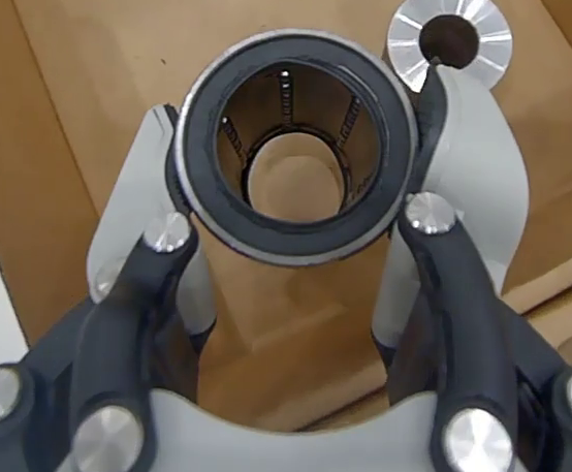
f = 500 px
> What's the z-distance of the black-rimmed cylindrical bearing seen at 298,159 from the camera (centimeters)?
Somewhere near 19.6 cm.
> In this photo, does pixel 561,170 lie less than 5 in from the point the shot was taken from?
Nope
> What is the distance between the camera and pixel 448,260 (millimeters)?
That's 84 mm.
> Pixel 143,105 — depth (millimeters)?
It's 202 mm away.
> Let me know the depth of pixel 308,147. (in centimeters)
It's about 19.5 cm away.
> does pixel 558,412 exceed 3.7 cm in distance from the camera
Yep
